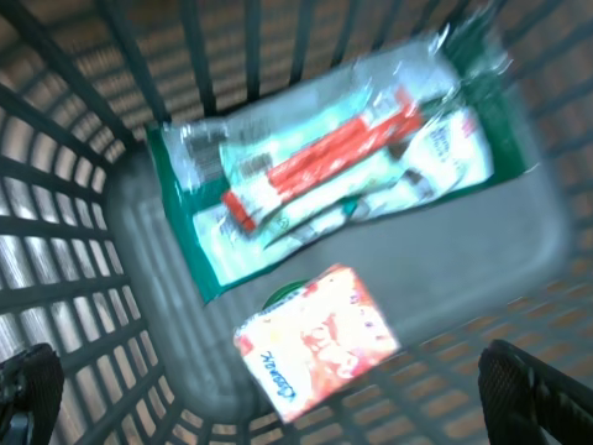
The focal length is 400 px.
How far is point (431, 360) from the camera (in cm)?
27.6
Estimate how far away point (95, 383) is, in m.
0.201
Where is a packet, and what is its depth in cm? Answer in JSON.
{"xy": [315, 340], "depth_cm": 20.5}
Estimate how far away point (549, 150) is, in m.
0.331
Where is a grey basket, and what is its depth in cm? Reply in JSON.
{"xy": [27, 251], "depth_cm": 19.5}
